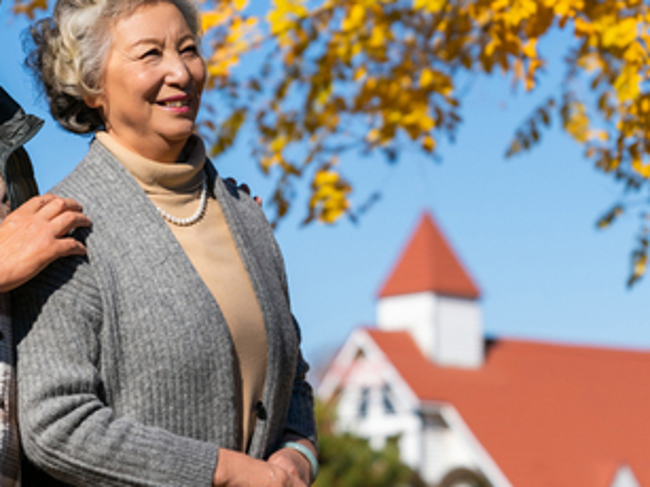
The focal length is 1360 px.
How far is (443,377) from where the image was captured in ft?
102

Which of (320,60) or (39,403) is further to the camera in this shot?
(320,60)

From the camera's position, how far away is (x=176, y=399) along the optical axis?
2.29 metres

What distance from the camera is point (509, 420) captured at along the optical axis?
98.7ft

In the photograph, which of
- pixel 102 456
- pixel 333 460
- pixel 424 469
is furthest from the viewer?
pixel 424 469

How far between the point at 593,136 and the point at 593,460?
24.3 metres

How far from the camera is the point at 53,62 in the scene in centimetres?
249

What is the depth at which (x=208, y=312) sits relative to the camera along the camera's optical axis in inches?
92.0

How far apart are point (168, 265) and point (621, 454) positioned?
29.2 meters

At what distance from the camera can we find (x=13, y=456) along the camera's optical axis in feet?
7.48

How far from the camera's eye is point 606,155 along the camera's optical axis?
6.86 m

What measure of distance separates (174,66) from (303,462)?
2.42ft

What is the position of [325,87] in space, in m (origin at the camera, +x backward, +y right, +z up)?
(-5.42, 0.00, 0.62)

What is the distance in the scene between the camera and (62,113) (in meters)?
2.54

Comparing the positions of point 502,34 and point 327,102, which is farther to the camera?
point 327,102

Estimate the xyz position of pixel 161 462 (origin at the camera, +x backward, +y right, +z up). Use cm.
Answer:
(-222, -26, -35)

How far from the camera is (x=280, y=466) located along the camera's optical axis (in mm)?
2361

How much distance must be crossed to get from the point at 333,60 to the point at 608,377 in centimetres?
2918

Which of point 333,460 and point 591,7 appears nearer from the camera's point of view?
point 591,7

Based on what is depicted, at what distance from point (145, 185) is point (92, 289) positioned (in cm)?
25

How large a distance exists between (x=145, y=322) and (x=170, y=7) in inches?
22.5

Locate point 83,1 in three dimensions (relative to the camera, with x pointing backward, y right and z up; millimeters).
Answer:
(-2447, -435, 437)

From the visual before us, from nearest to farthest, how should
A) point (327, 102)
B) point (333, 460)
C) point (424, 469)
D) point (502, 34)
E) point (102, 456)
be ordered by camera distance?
point (102, 456), point (502, 34), point (327, 102), point (333, 460), point (424, 469)
